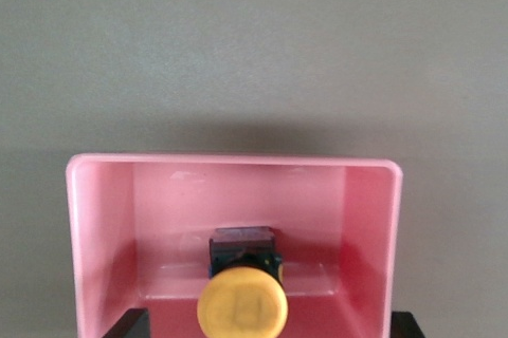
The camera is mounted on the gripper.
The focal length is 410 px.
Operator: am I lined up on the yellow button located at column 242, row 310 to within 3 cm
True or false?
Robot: true
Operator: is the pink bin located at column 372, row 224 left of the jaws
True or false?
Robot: false
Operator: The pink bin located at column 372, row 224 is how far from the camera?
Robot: Roughly 22.1 cm.
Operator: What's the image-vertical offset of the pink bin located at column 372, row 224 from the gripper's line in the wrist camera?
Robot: Shift 2.5 cm up to line up.
